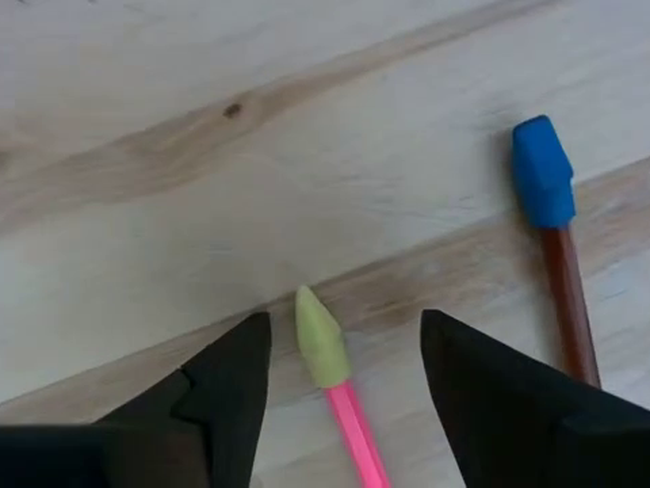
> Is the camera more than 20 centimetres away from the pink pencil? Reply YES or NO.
NO
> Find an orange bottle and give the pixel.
orange bottle not found
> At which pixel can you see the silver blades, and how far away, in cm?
not found
